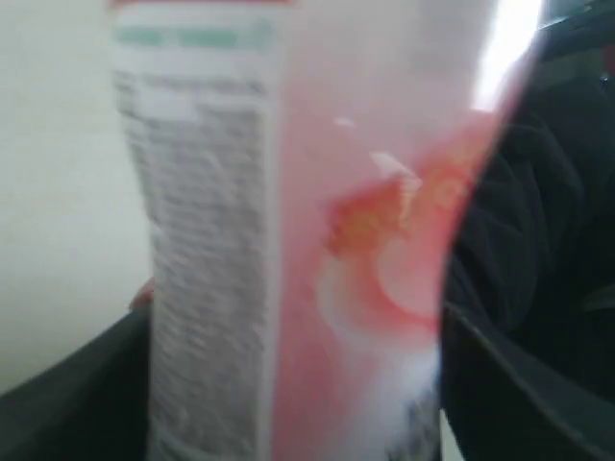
The distance between the lens and the surface at column 60, row 219 is 7.5 inches.
Of the surface at column 72, row 443 and the surface at column 15, row 147, the lower depth value goes to the surface at column 72, row 443.
Of the surface at column 38, row 395 and the surface at column 130, row 322, the one in front from the camera's view is the surface at column 38, row 395.
Between the surface at column 491, row 373 and the surface at column 39, row 312, the lens is nearest to the surface at column 491, row 373.
